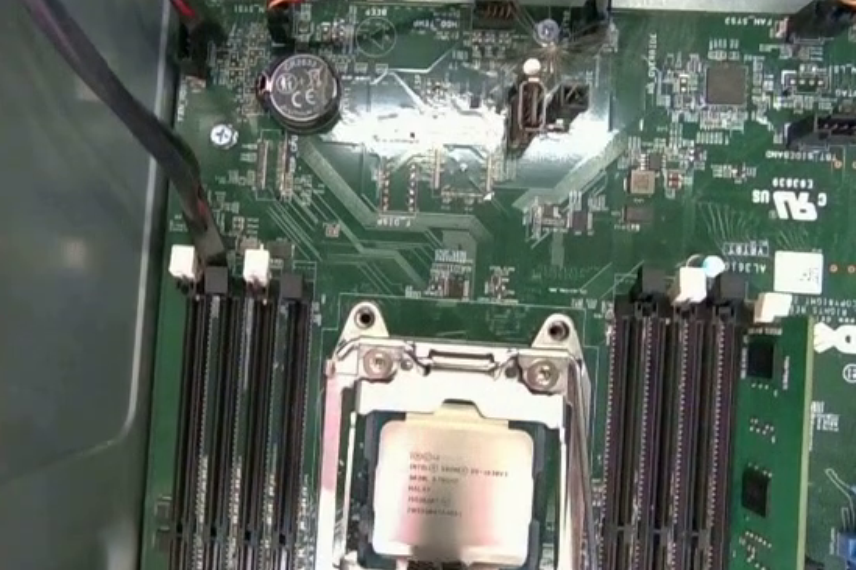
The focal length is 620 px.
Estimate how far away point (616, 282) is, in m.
0.177
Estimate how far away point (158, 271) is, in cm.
18.6
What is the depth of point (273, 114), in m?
0.183
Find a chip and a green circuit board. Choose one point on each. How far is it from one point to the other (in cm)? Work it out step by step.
Chip: pixel (725, 89), depth ~ 17.7 cm
Green circuit board: pixel (407, 209), depth ~ 18.3 cm
Difference across the image ~ 9.8 cm
Depth difference = 18.3 - 17.7 = 0.6 cm
Distance = sqrt(difference across the image**2 + depth difference**2) = sqrt(9.8**2 + 0.6**2) = 9.8 cm
